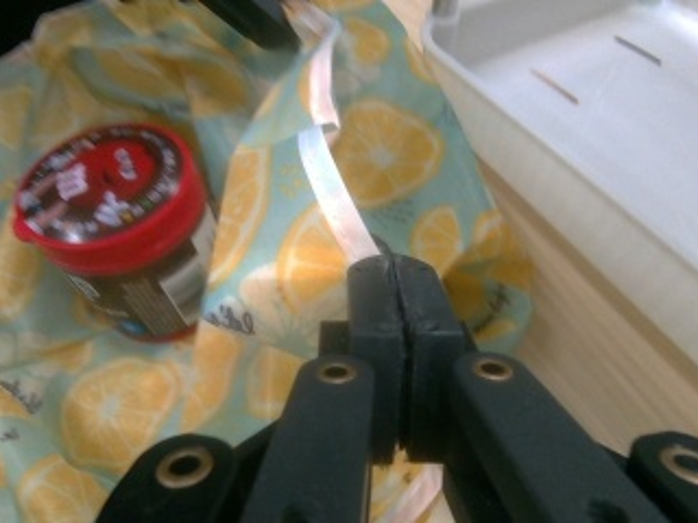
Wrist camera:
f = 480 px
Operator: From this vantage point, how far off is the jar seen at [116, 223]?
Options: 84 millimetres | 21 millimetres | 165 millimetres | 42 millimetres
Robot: 165 millimetres
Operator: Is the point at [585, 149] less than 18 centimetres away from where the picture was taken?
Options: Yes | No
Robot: No
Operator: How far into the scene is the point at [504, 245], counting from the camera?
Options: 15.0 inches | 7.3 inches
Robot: 7.3 inches
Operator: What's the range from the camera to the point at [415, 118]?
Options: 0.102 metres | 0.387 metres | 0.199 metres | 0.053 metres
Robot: 0.199 metres
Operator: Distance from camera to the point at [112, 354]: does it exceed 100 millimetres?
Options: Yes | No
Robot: Yes
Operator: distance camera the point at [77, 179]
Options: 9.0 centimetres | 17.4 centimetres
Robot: 17.4 centimetres
